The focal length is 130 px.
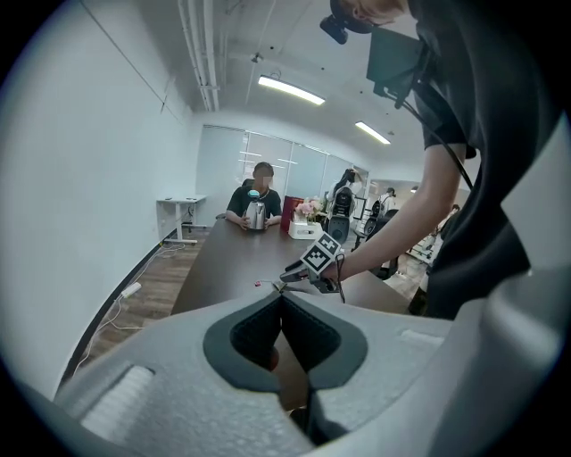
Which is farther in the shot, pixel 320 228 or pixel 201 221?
pixel 201 221

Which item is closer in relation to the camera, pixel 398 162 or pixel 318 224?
pixel 318 224

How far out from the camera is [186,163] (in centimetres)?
242.8

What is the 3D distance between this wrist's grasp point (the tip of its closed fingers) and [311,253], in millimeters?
227

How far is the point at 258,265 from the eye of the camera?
0.55 meters

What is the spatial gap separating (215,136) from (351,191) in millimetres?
3039

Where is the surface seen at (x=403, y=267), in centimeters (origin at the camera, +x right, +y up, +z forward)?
(269.4, -92.8, 234.8)

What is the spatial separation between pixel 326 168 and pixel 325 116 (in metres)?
1.55

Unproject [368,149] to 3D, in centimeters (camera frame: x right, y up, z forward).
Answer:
(309.8, 274.9, 400.0)

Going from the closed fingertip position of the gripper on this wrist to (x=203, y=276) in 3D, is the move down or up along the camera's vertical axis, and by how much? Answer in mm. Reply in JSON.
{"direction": "down", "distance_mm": 123}

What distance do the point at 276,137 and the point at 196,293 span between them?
11.679 ft

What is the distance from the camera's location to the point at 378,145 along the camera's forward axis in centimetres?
388.3

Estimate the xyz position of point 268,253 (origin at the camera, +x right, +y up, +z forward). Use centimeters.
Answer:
(-7.0, -14.3, 67.1)

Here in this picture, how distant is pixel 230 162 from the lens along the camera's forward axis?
2.83 meters

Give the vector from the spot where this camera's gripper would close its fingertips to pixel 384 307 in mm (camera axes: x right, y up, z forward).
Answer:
(358, -240, 262)

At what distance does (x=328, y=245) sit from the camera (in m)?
0.33

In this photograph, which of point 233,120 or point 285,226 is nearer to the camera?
point 285,226

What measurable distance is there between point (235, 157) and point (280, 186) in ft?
4.27

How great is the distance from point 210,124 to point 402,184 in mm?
5860

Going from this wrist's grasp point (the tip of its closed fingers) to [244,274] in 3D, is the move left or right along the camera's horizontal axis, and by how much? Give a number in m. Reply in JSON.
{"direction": "left", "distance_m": 0.149}

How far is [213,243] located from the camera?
67.1 centimetres

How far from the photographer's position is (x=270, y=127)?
2.87 m

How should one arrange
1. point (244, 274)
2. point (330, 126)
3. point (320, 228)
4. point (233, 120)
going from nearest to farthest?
1. point (244, 274)
2. point (320, 228)
3. point (233, 120)
4. point (330, 126)

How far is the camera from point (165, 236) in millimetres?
1911

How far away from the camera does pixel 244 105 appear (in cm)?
249.2

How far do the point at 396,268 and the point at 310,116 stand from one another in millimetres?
3955

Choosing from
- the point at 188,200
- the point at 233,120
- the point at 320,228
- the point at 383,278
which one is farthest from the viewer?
the point at 233,120
